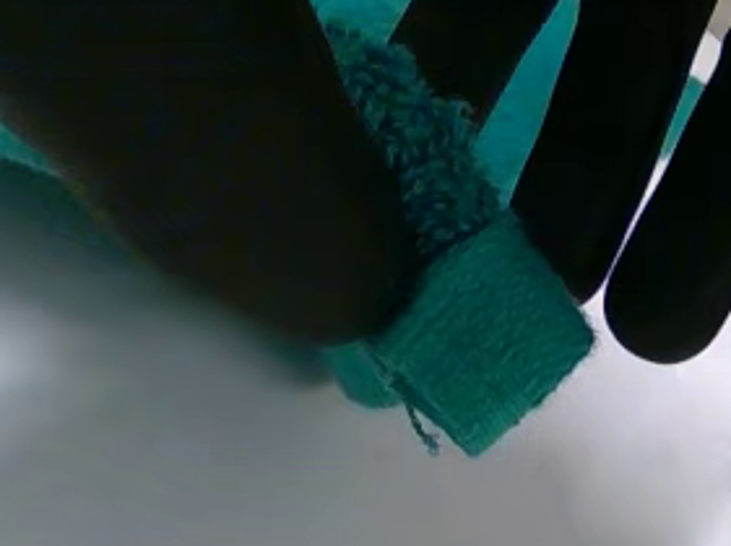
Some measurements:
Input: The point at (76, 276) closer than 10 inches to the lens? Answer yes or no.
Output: Yes
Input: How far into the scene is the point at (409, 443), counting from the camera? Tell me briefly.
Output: I'd estimate 7.0 inches.
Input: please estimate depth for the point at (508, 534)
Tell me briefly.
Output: About 6.7 inches.
